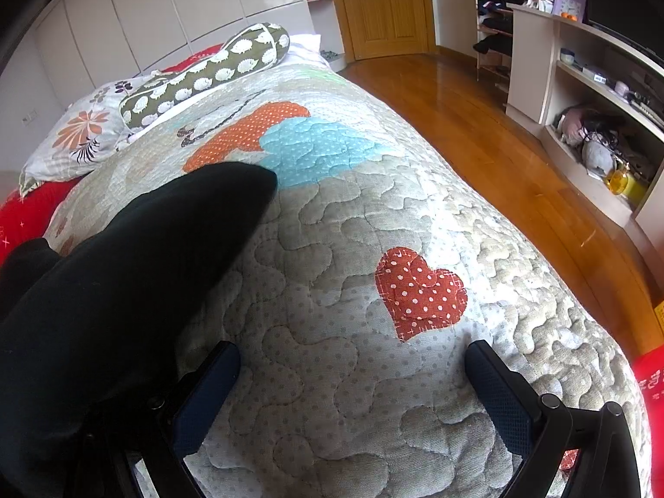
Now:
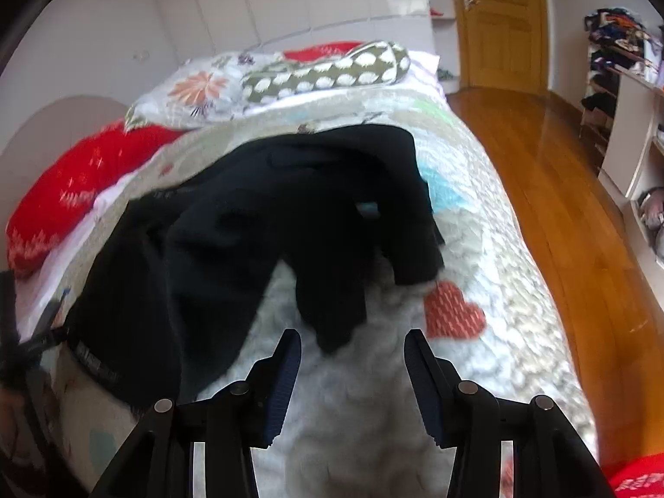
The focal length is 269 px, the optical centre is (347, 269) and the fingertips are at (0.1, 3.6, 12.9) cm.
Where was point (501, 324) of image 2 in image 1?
[484, 284]
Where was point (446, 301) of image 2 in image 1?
[407, 277]
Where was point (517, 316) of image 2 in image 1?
[498, 266]
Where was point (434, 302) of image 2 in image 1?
[392, 282]
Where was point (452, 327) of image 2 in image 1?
[429, 311]
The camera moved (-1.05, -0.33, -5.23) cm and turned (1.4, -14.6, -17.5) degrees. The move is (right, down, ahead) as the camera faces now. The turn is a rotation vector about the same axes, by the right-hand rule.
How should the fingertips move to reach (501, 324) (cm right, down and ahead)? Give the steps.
Same point in image 1: (484, 284)
Lens distortion: too large to triangulate
Depth by eye ~ 14.6 cm
Right of the camera ~ 9.7 cm
Down from the camera ~ 3.4 cm
Offset = (right, down, depth) - fingertips = (9.7, 3.4, 14.6) - (0.1, 3.6, 12.9) = (9.6, -0.2, 1.7) cm
Between the fingers? no
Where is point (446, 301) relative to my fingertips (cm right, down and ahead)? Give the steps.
Same point in image 1: (407, 277)
Lens distortion: too large to triangulate
Depth by eye ~ 15.4 cm
Right of the camera ~ 6.0 cm
Down from the camera ~ 1.9 cm
Offset = (right, down, depth) - fingertips = (6.0, 1.9, 15.4) - (0.1, 3.6, 12.9) = (5.9, -1.7, 2.5) cm
Between the fingers? no
